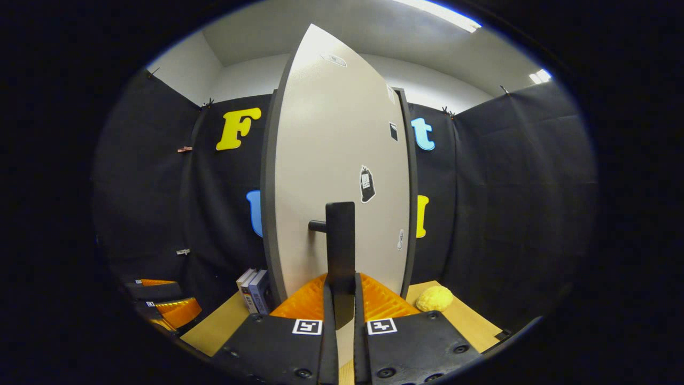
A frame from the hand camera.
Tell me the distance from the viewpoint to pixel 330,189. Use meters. 0.167 m.
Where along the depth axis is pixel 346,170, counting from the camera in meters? 0.188 m.
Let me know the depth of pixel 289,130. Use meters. 0.133 m.
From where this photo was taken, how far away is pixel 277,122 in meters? 0.126 m.
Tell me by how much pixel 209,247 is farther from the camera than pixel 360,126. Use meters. 0.490 m.
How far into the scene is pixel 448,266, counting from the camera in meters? 0.911 m.
